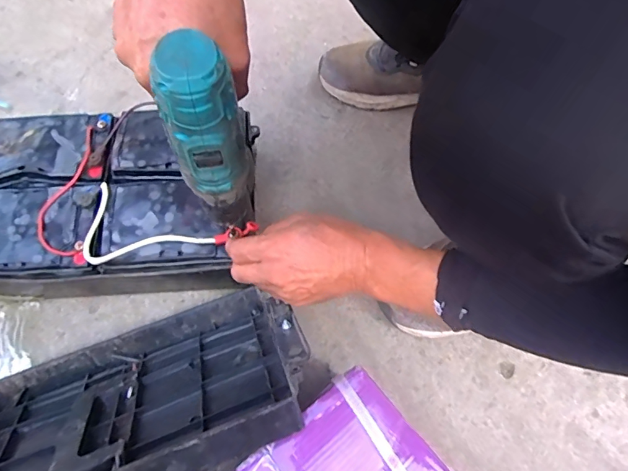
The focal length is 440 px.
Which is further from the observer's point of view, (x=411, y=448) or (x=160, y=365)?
(x=160, y=365)

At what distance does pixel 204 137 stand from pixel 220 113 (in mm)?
20

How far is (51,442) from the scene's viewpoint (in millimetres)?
404

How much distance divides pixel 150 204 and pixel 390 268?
26.6 cm

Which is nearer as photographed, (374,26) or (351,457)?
(351,457)

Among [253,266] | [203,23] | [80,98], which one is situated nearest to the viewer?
[203,23]

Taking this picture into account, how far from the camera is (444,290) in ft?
1.14

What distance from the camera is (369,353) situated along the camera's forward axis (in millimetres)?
519

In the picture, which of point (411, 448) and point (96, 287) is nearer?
point (411, 448)

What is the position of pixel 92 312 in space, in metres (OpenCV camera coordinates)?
(-0.266, 0.093, 0.530)

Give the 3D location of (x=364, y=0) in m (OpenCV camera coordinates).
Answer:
(0.056, -0.261, 0.496)

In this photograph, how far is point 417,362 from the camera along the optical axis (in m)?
0.52

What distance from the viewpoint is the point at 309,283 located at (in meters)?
0.39

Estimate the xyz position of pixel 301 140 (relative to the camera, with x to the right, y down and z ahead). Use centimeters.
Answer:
(-1.8, -13.6, 64.1)

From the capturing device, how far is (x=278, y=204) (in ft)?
1.97

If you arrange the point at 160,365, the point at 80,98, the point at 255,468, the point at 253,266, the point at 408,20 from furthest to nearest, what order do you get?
the point at 80,98
the point at 408,20
the point at 160,365
the point at 253,266
the point at 255,468

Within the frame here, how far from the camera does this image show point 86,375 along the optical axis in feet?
1.61

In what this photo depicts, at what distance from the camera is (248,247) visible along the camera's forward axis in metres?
0.39

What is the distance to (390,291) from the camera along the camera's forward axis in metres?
0.38

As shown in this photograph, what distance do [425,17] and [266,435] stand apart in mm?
496

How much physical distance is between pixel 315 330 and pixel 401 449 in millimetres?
193

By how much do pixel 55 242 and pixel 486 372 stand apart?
494 mm

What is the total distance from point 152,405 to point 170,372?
0.04 meters
